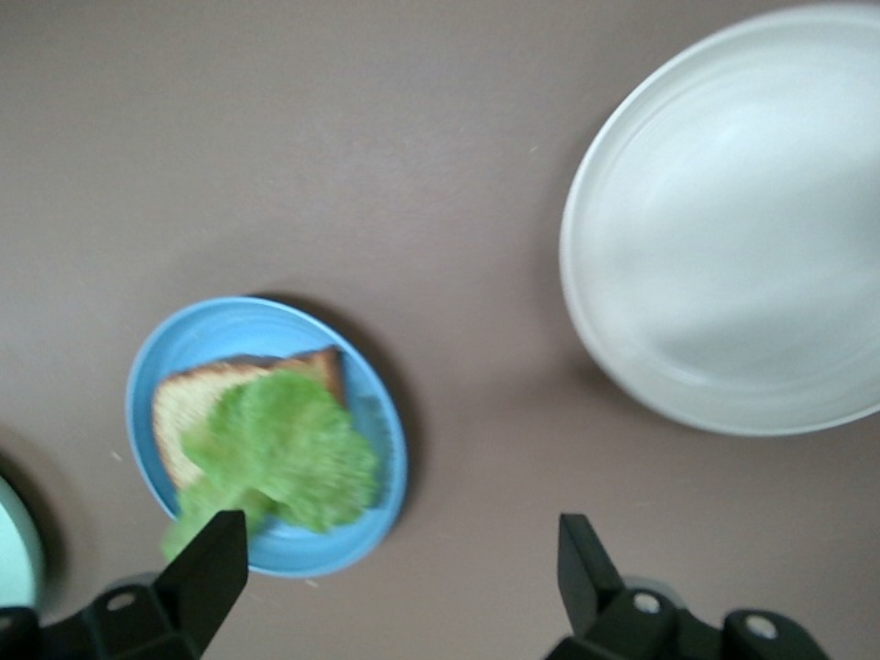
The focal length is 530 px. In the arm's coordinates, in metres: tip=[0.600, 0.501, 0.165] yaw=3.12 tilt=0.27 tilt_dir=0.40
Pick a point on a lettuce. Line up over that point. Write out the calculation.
Lettuce: pixel (279, 453)
Spot straight below the gripper: (491, 370)
Gap right in the image: about -0.119 m
Gap up in the image: about -0.045 m
Image right, in the arm's axes = (cos(yaw), sin(yaw)) = (cos(3.12), sin(3.12)) = (-1.000, 0.022)
Image up, in the arm's axes = (-sin(yaw), cos(yaw)) = (-0.022, -1.000)
Move = gap right * image right + gap up * image up = -0.119 * (-1.000, 0.022) + (-0.045) * (-0.022, -1.000) = (0.120, 0.042) m
New position = tip + move = (0.600, 0.501) + (0.120, 0.042) = (0.720, 0.543) m
Distance to move = sqrt(0.120^2 + 0.042^2) = 0.127 m
Lined up to begin with (within 0.02 m)? 0.127 >= 0.02, so no
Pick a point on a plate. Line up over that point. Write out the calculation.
Plate: pixel (719, 239)
Spot straight below the gripper: (491, 370)
Gap right in the image: about 0.118 m
Gap up in the image: about 0.080 m
Image right, in the arm's axes = (cos(yaw), sin(yaw)) = (cos(3.12), sin(3.12)) = (-1.000, 0.022)
Image up, in the arm's axes = (-sin(yaw), cos(yaw)) = (-0.022, -1.000)
Move = gap right * image right + gap up * image up = 0.118 * (-1.000, 0.022) + 0.080 * (-0.022, -1.000) = (-0.120, -0.077) m
New position = tip + move = (0.600, 0.501) + (-0.120, -0.077) = (0.480, 0.424) m
Distance to move = sqrt((-0.120)^2 + (-0.077)^2) = 0.143 m
Lined up to begin with (within 0.02 m)? 0.143 >= 0.02, so no
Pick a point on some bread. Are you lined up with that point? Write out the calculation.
Bread: pixel (184, 398)
Spot straight below the gripper: (491, 370)
Gap right in the image: about -0.199 m
Gap up in the image: about -0.024 m
Image right, in the arm's axes = (cos(yaw), sin(yaw)) = (cos(3.12), sin(3.12)) = (-1.000, 0.022)
Image up, in the arm's axes = (-sin(yaw), cos(yaw)) = (-0.022, -1.000)
Move = gap right * image right + gap up * image up = -0.199 * (-1.000, 0.022) + (-0.024) * (-0.022, -1.000) = (0.200, 0.020) m
New position = tip + move = (0.600, 0.501) + (0.200, 0.020) = (0.800, 0.521) m
Distance to move = sqrt(0.200^2 + 0.020^2) = 0.201 m
Lined up (within 0.02 m)? 0.201 >= 0.02, so no
